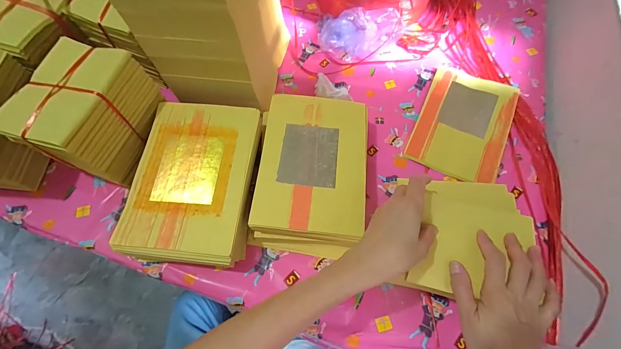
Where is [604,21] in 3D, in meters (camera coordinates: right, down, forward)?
(0.518, -0.270, 0.483)

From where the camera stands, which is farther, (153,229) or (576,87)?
(576,87)

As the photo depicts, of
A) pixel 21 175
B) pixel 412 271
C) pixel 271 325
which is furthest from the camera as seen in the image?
pixel 21 175

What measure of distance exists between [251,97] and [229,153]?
117 mm

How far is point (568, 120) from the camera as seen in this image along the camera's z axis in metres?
0.484

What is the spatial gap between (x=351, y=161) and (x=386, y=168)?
93 millimetres

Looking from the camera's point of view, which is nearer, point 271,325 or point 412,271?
point 271,325

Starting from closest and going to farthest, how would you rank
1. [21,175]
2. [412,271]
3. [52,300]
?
[412,271], [21,175], [52,300]

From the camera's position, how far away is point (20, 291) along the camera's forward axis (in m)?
1.070

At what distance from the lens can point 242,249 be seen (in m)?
0.420

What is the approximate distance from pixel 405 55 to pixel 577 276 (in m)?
0.481

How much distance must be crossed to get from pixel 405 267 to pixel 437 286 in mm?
81

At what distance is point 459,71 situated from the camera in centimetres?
56.3

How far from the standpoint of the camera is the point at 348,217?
383 millimetres

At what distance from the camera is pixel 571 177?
1.443ft

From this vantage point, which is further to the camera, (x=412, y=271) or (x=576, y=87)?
(x=576, y=87)

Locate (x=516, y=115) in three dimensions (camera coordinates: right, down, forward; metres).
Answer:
(0.394, -0.112, 0.523)

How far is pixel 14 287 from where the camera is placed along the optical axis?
106.4cm

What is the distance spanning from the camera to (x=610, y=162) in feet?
1.262

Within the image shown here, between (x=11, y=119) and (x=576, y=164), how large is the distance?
0.836 metres

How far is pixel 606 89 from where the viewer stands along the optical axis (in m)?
0.432

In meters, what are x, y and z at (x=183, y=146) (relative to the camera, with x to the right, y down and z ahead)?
(-0.195, -0.043, 0.422)

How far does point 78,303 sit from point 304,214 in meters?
1.192
